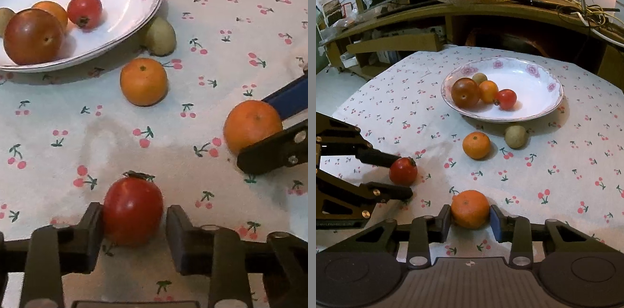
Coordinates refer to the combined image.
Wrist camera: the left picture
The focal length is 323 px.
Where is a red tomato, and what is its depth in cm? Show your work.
Position in the image: (133, 209)
Edges: (126, 247), (138, 176)
Size in pixels = sqrt((138 - 126)**2 + (247 - 176)**2) = 72 px
Real size ~ 3.5 cm
Depth = focal length * real size / size in pixels = 323 * 3.5 / 72 = 15.7 cm
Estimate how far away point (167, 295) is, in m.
0.15
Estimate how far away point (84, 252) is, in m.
0.10
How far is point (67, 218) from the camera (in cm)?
17.2
